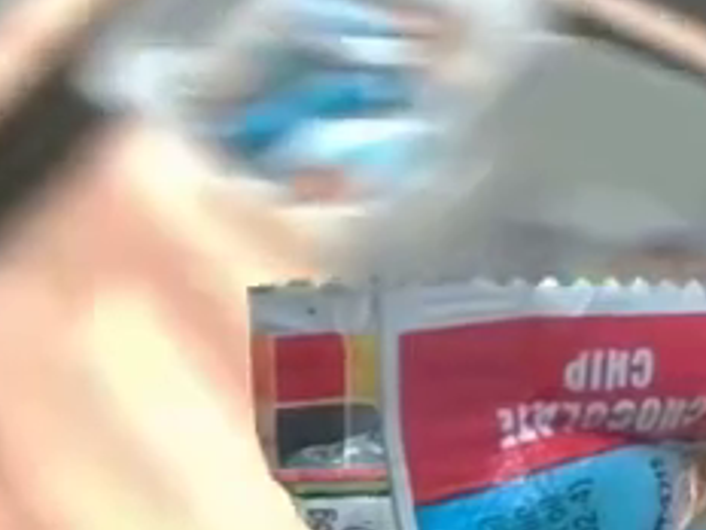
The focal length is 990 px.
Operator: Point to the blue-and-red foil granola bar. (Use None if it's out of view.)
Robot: (567, 525)
